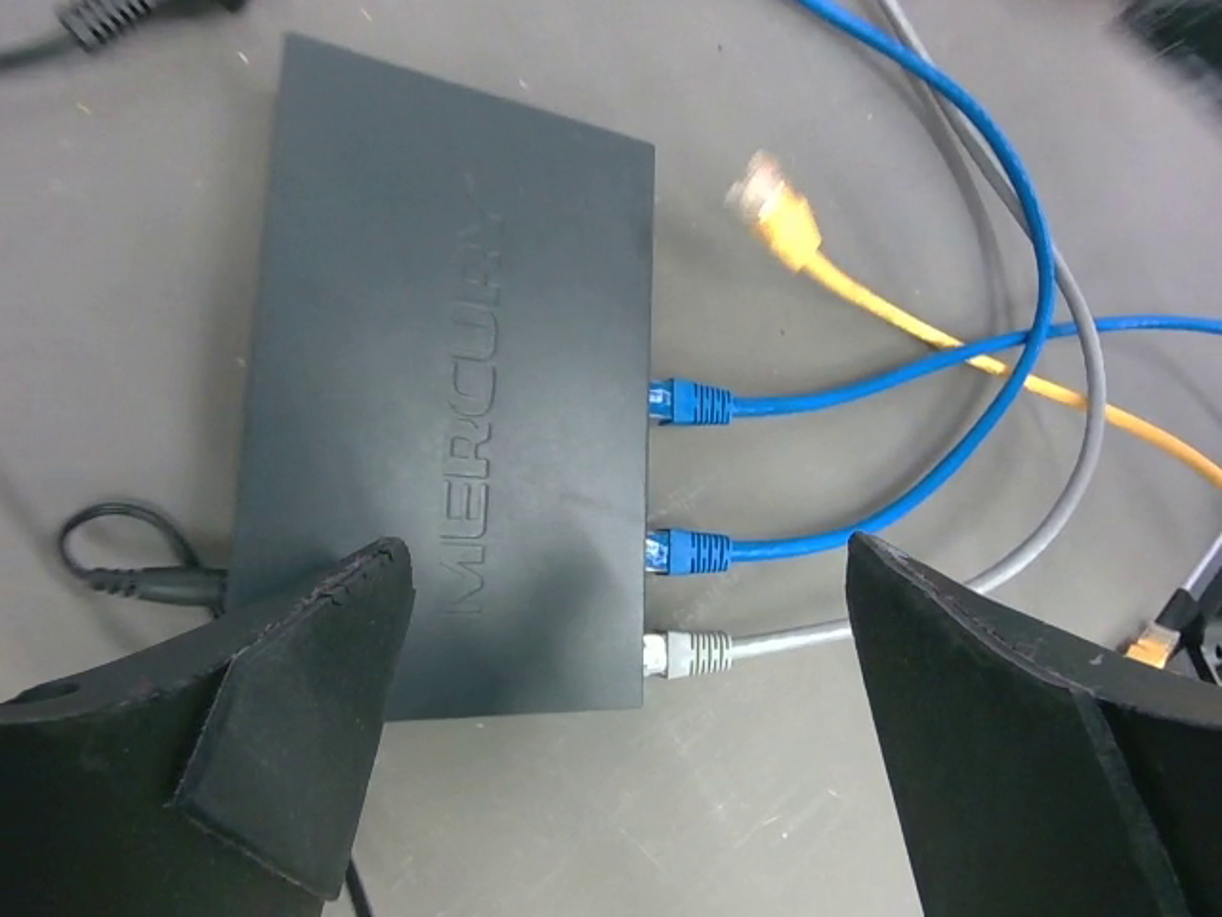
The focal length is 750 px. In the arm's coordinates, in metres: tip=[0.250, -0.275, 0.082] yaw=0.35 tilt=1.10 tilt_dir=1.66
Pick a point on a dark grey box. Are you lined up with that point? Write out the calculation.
Dark grey box: at (447, 400)
Where the gripper would land if it went straight down: (549, 562)
Error right in the image: about -0.027 m
Error up in the image: about 0.039 m
Image right, in the arm's axes = (cos(yaw), sin(yaw)) = (cos(0.35), sin(0.35)) = (0.939, 0.343)
Image up, in the arm's axes = (-sin(yaw), cos(yaw)) = (-0.343, 0.939)
Move = error right * image right + error up * image up = -0.027 * (0.939, 0.343) + 0.039 * (-0.343, 0.939) = (-0.039, 0.027) m
Target = tip + move = (0.250, -0.275) + (-0.039, 0.027) = (0.211, -0.248) m
Length of the move = sqrt((-0.039)^2 + 0.027^2) = 0.047 m
Lined up (within 0.02 m)? 0.047 >= 0.02, so no
